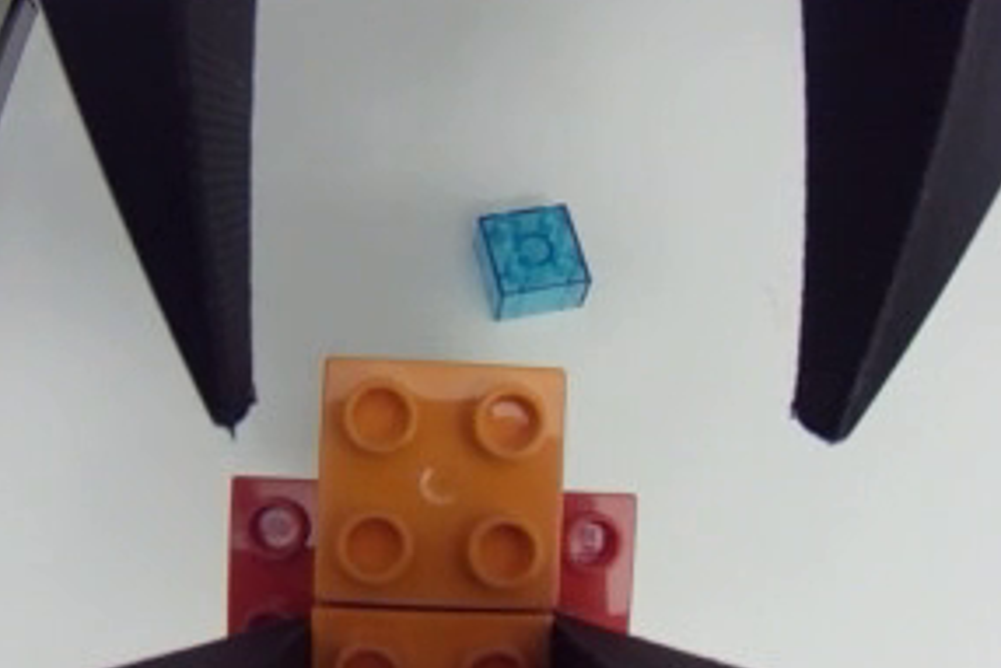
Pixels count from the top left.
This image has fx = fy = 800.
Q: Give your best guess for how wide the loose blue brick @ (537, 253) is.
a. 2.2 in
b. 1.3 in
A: b.
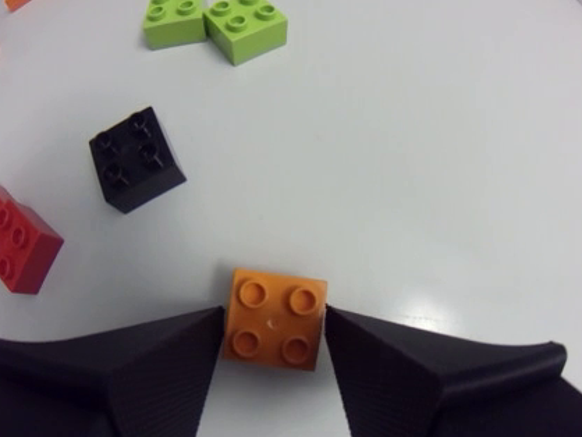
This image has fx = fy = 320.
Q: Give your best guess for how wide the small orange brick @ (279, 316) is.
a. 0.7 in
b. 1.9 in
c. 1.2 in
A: c.
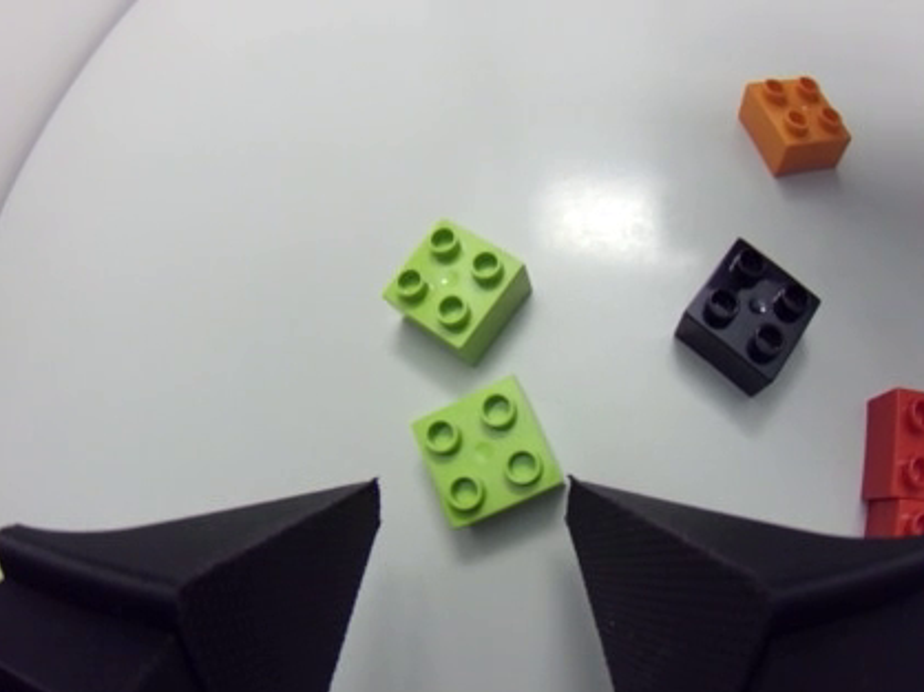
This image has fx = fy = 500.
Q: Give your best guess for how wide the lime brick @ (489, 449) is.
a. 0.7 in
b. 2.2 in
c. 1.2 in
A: c.
